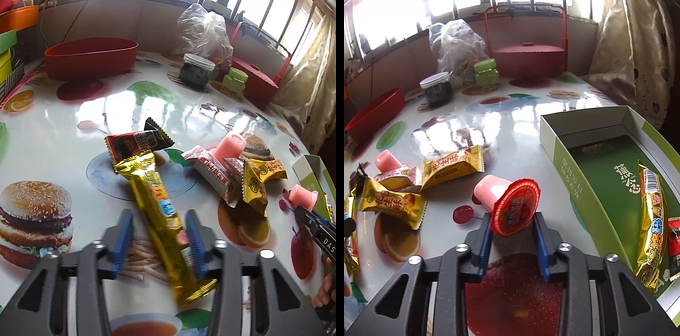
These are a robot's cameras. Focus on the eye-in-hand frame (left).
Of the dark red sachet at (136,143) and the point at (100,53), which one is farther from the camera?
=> point at (100,53)
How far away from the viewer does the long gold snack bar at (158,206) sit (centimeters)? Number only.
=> 11.3
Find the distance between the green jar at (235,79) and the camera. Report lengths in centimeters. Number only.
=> 32.5
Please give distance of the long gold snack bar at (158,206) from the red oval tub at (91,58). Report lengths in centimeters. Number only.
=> 26.2
